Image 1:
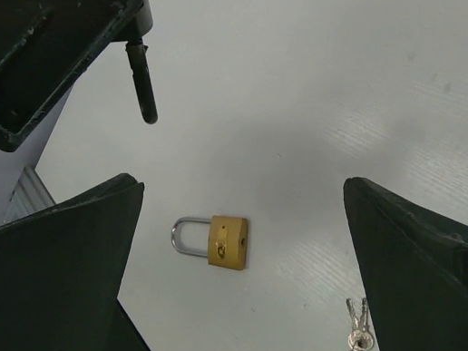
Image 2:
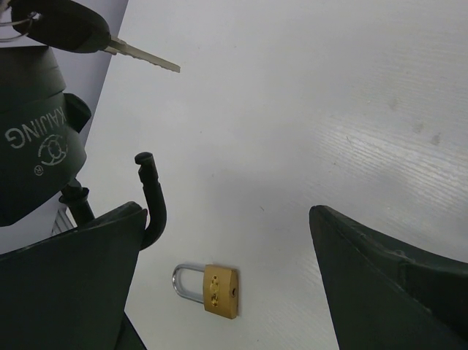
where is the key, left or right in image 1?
right

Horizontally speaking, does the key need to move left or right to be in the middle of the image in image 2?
right

